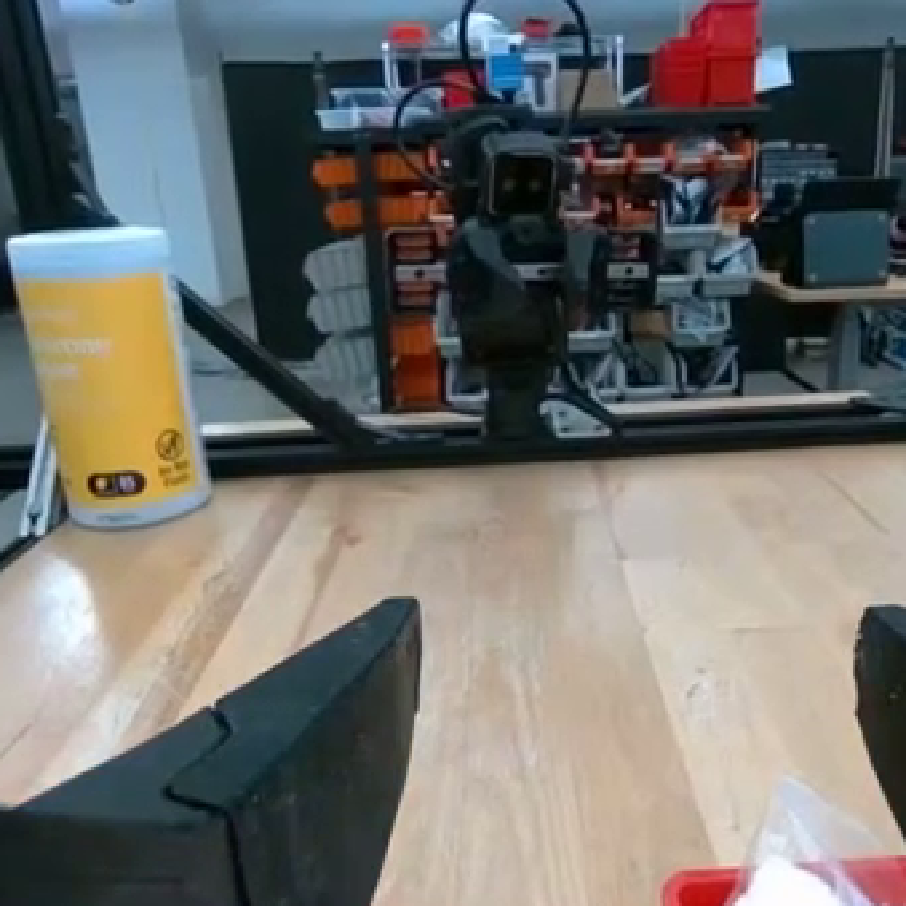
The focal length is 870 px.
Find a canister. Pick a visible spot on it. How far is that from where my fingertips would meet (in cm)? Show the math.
Where the fingertips would meet: at (630, 631), depth ≈ 10.9 cm
Canister: at (102, 372), depth ≈ 53.5 cm
Ahead = object depth − fingertip depth = 53.5 − 10.9 = 42.6 cm
Right of the fingertips ≈ -28.7 cm
Down from the fingertips ≈ -8.8 cm
Straight-line distance = √(ahead² + right² + down²) = √(42.6² + (-28.7)² + (-8.8)²) = 52.1 cm
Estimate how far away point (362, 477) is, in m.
0.643
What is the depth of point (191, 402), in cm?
58.7
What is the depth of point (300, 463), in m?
0.655
